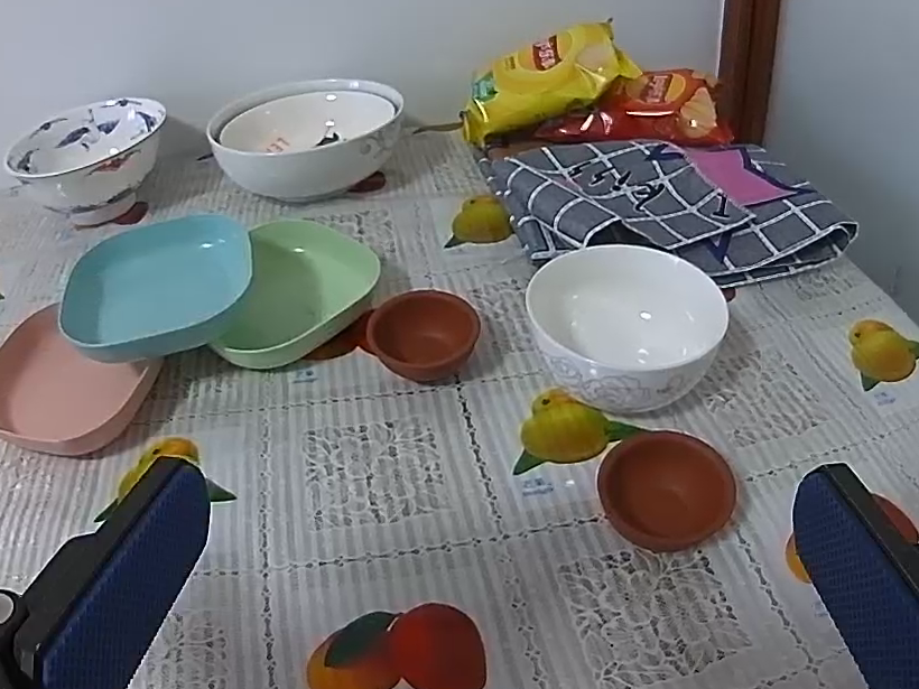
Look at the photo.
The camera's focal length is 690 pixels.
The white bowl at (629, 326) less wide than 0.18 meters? yes
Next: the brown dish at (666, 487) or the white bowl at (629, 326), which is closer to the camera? the brown dish
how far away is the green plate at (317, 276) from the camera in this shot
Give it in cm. roughly 52.4 centimeters
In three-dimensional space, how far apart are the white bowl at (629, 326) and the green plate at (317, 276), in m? roughly 0.241 meters
